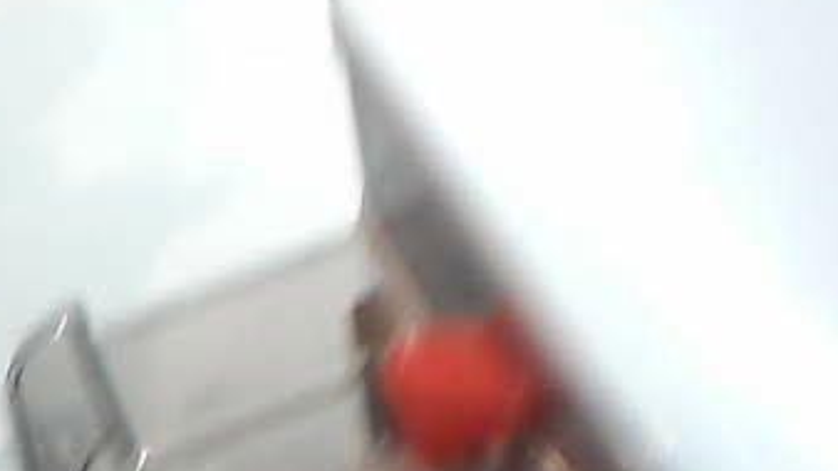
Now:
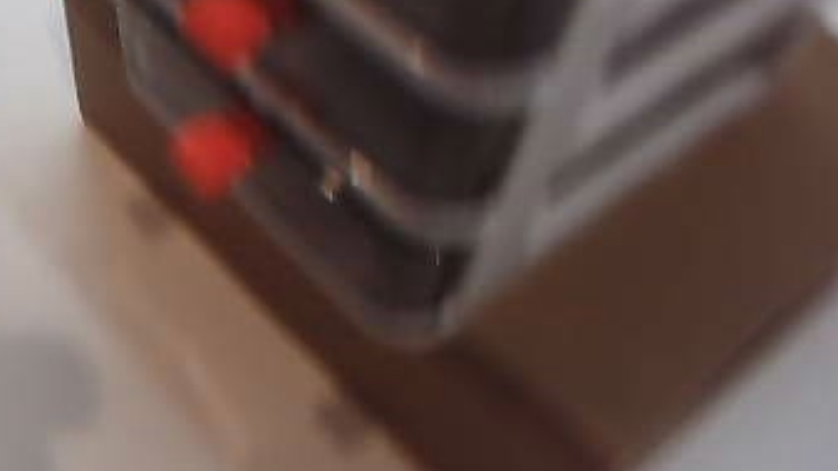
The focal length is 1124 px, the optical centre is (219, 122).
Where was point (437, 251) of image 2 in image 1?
out of view
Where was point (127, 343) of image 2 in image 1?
out of view
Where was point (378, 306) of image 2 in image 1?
out of view
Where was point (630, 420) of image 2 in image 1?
out of view
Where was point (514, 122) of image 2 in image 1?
out of view
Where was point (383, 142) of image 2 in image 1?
out of view
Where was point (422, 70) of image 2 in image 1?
out of view
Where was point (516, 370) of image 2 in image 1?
out of view
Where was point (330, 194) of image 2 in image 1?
out of view
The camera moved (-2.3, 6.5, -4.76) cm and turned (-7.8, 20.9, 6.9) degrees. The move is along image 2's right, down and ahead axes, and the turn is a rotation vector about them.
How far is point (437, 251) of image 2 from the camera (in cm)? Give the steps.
Match in image 1: out of view, so can't triangulate
Depth ≈ 25.7 cm
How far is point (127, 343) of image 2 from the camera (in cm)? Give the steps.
Match in image 1: out of view, so can't triangulate
Depth ≈ 38.4 cm
